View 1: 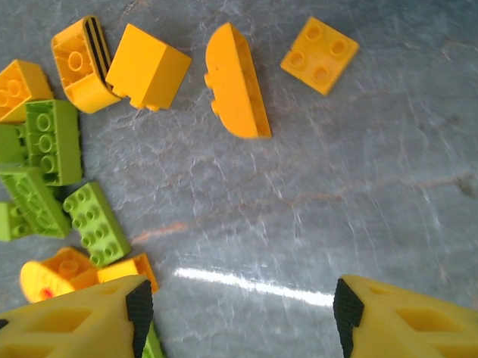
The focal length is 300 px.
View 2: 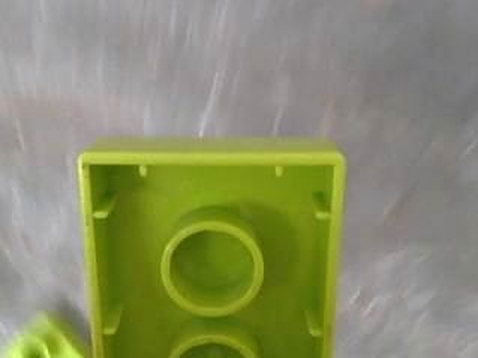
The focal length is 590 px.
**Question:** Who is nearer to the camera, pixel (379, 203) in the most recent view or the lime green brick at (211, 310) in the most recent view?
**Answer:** The lime green brick at (211, 310) in the most recent view

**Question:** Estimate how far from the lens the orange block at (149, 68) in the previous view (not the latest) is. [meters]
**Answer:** ~0.177 m

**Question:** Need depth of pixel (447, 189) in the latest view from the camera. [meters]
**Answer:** ~0.173 m

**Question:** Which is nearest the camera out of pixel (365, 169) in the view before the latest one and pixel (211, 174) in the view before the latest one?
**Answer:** Pixel (365, 169) in the view before the latest one

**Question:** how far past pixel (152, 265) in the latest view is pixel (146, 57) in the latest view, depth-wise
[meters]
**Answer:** ~0.098 m

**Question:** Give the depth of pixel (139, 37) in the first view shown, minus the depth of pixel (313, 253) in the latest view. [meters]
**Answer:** 0.094 m

